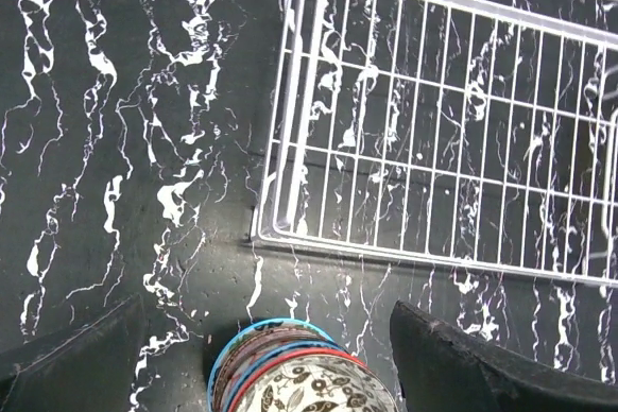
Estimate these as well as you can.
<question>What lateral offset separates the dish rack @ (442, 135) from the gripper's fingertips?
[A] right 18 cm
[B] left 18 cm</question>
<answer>A</answer>
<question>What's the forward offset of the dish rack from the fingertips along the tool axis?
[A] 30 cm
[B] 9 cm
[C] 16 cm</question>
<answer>A</answer>
